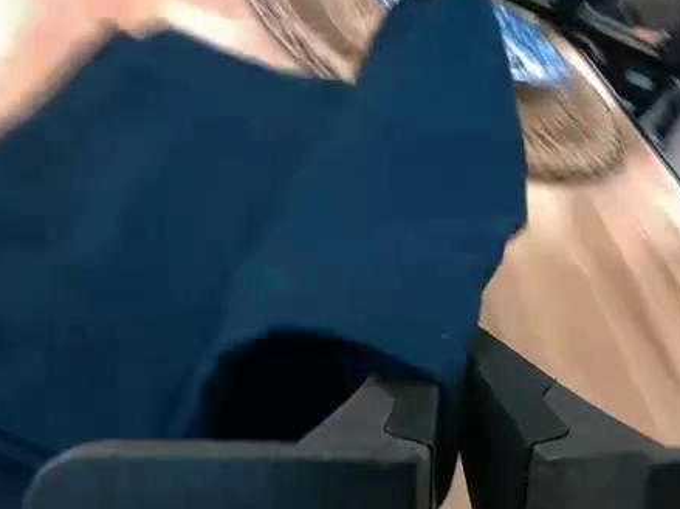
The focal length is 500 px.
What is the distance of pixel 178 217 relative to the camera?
213 mm

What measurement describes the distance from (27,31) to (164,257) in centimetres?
16.1

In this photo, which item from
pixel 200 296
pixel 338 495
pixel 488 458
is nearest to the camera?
pixel 338 495

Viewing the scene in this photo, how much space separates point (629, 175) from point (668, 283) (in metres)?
0.141

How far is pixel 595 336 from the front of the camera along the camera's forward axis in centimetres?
25.7

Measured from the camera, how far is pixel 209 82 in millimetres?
283

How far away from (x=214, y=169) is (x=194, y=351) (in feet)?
0.311

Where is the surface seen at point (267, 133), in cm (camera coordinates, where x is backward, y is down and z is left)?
(-26.6, -6.3, 3.7)

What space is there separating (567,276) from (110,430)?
0.801 feet

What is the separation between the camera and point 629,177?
0.418 m

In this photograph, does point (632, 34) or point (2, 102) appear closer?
point (2, 102)

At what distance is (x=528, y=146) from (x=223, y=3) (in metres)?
0.249

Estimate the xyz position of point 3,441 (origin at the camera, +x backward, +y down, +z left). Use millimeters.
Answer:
(-143, 49, 88)

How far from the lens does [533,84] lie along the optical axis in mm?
415

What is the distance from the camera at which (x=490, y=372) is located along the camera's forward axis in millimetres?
75

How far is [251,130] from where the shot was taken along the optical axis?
0.265 meters

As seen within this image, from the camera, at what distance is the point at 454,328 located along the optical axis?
0.284 ft

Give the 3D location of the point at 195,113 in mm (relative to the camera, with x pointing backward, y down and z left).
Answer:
(-261, -71, 72)

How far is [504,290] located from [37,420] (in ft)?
0.668

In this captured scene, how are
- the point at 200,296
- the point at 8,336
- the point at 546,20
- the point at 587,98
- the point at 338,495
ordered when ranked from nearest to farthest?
the point at 338,495, the point at 8,336, the point at 200,296, the point at 587,98, the point at 546,20

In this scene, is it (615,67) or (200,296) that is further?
(615,67)

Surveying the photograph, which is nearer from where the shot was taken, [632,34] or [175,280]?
[175,280]

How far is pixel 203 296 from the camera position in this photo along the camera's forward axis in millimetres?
191
